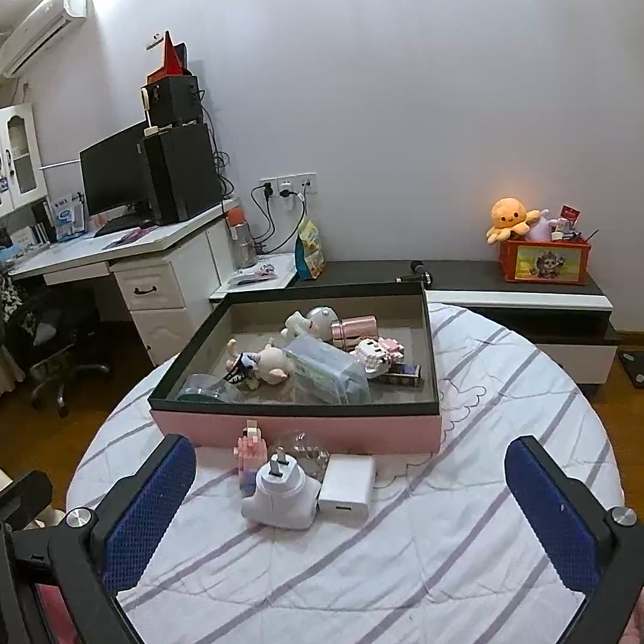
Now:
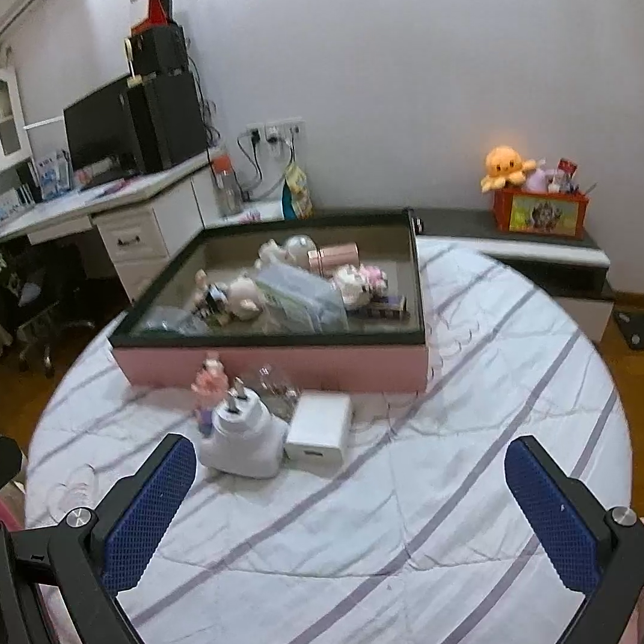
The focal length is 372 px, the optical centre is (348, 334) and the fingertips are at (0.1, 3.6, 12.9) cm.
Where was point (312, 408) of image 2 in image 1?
[340, 469]
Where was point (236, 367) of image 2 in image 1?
[270, 431]
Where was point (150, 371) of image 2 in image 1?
[187, 432]
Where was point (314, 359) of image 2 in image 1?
[341, 427]
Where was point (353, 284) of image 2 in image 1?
[374, 356]
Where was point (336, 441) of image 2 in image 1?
[362, 497]
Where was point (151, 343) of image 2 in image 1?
[191, 409]
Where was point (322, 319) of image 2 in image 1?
[347, 389]
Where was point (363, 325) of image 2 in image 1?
[382, 392]
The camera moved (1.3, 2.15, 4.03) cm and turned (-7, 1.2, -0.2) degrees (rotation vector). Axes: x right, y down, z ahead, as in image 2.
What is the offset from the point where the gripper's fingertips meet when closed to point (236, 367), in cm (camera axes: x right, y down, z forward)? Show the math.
Same point in image 1: (270, 431)
Lens distortion: small
With the camera's turn undone = (270, 431) rotated by (7, -1.2, 0.2) degrees = (264, 384)
Parallax in x = 264 − 236 = 28 px
Pixels from centre = 264 − 348 = -84 px
Depth = (focal length × move right − pixels from centre × move ahead) ÷ parallax = (372 × 1.3 − (-84) × 4.03) ÷ 28 = (483.6 − (-338.52)) ÷ 28 = 822.12 ÷ 28 = 29.4 cm
Right of the camera ≈ -9.1 cm
Down from the camera ≈ 2.7 cm
Offset = (right, down, depth) − fingertips = (-9.1, 2.7, 29.4) − (0.1, 3.6, 12.9) = (-9.2, -0.9, 16.5) cm
Would closing now pinch that exact spot? no
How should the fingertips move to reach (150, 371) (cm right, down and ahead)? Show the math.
Same point in image 1: (187, 432)
Lens distortion: too large to triangulate
Depth ≈ 30.4 cm
Right of the camera ≈ -18.1 cm
Down from the camera ≈ 3.4 cm
Offset = (right, down, depth) − fingertips = (-18.1, 3.4, 30.4) − (0.1, 3.6, 12.9) = (-18.2, -0.2, 17.5) cm
Would closing now pinch that exact spot? no
